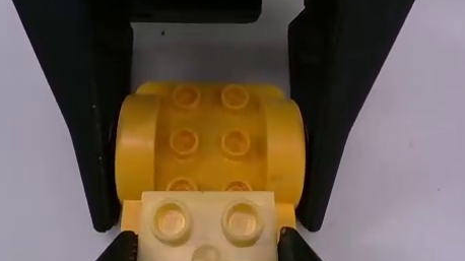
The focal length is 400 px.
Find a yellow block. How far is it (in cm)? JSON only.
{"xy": [187, 137], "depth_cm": 12.1}
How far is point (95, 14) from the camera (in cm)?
10.3
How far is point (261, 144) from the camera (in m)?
0.120
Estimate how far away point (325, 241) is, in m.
0.132
